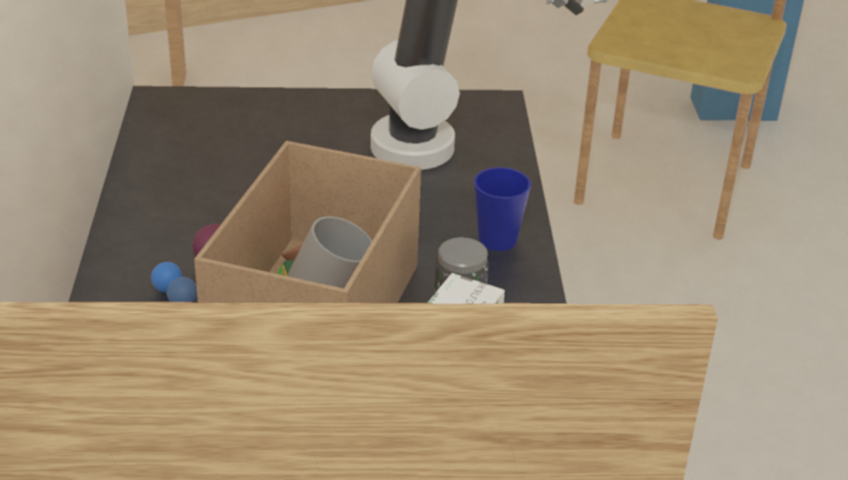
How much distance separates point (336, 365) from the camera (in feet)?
3.651

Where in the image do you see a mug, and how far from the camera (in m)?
(325, 262), 1.634 m

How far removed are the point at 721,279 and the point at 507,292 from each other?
1.524 m

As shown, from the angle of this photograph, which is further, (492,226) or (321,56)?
(321,56)

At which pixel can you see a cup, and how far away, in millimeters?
[500,206], 1865 millimeters

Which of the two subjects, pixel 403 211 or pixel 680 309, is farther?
pixel 403 211

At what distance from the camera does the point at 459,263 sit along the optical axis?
170.2cm

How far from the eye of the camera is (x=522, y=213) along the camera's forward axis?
74.70 inches

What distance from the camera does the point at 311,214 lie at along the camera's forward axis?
6.184 ft

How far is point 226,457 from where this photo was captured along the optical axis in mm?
1172

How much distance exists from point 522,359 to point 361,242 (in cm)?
61.4

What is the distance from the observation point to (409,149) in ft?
6.832

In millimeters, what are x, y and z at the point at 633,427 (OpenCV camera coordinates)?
(189, 169, 1169)

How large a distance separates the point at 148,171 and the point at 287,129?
10.00 inches

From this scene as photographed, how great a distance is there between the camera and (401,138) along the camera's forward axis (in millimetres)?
2097

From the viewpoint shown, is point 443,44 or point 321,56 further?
point 321,56

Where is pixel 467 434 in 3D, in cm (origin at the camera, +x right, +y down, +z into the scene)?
(3.9, 17.5, 116.6)

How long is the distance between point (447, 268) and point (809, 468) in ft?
4.381

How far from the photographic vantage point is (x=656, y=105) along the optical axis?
3944mm
